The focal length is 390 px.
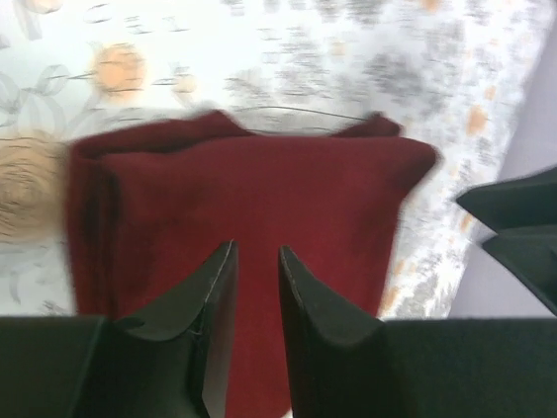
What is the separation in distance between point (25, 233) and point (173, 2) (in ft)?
0.342

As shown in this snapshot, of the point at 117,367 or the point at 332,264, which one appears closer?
the point at 117,367

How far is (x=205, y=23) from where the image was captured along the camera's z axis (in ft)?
0.534

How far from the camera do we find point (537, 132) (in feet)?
2.207

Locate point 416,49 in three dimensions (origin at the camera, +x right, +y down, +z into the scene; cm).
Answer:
(11.1, -12.9, 31.7)

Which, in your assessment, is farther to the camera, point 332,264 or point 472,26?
point 472,26

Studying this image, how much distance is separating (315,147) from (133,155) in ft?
0.361

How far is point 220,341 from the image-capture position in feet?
0.272

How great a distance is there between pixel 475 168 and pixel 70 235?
55.4 cm

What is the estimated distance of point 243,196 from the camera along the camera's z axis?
20.0 centimetres

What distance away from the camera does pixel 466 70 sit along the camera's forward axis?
0.419m

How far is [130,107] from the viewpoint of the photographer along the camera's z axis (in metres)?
0.149

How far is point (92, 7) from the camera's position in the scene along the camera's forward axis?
127 millimetres

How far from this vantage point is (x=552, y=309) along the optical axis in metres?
0.234

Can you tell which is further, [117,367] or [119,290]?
[119,290]

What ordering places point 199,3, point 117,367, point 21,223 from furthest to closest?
1. point 199,3
2. point 21,223
3. point 117,367

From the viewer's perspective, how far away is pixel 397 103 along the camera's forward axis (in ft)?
1.051

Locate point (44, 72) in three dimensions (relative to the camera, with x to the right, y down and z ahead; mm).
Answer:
(-77, -45, 122)

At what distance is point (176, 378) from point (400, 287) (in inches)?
17.77

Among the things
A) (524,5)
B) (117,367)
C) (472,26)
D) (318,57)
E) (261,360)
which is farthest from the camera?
(524,5)

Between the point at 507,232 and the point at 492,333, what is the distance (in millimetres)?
198

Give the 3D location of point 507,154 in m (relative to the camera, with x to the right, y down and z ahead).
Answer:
(0.401, -0.096, 0.695)

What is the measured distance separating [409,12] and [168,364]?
1.035 ft
